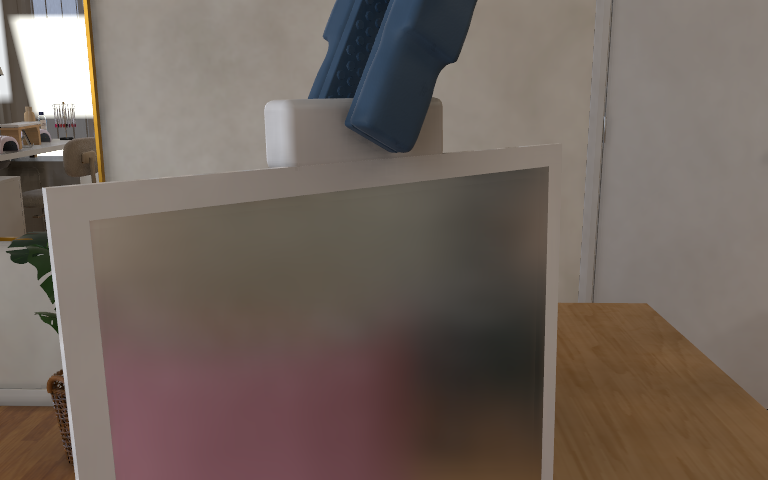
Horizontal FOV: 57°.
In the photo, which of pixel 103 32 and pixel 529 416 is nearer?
pixel 529 416

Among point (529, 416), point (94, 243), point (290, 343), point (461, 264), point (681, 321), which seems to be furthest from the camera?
point (681, 321)

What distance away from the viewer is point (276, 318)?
192 mm

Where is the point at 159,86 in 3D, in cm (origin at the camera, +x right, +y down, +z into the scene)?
(-77.7, -53.1, 242.8)

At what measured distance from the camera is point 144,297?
16.8 cm

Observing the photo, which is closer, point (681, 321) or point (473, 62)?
point (473, 62)

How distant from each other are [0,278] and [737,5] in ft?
9.077

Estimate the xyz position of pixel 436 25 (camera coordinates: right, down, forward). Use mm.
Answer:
(15, -60, 196)

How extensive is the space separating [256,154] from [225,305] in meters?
2.345

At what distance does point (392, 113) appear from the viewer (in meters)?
0.195

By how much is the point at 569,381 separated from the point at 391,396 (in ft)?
2.101

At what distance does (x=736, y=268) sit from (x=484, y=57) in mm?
1186

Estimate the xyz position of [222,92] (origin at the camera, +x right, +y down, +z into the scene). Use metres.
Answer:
(-0.559, -0.510, 2.427)

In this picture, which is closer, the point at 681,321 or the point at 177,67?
the point at 177,67

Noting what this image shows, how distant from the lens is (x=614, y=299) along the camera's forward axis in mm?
2564

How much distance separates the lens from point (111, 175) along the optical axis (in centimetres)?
249.9

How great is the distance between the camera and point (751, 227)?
98.19 inches

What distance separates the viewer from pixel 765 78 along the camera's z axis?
2384 millimetres

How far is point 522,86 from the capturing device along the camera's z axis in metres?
2.395

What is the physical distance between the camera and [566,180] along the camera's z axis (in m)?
2.460

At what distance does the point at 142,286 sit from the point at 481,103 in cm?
232.8

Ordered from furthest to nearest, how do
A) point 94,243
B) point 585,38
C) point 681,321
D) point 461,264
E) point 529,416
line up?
point 681,321, point 585,38, point 529,416, point 461,264, point 94,243

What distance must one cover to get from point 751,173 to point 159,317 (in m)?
2.659
